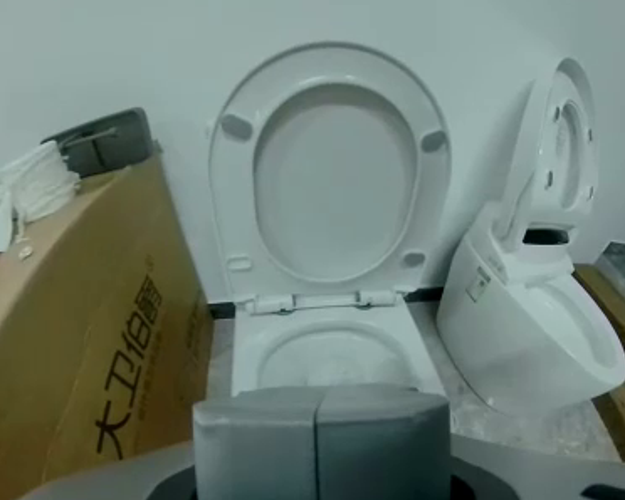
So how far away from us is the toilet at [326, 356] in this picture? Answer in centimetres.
The toilet at [326, 356] sits about 52.6 centimetres away.
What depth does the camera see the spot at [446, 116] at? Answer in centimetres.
Looks like 61.1 centimetres.
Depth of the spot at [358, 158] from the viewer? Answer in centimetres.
It's 36.2 centimetres away.
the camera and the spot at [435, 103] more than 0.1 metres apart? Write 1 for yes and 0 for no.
1
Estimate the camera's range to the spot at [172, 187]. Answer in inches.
24.5 inches or so.
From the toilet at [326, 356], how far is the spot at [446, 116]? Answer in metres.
The distance is about 0.692 metres.
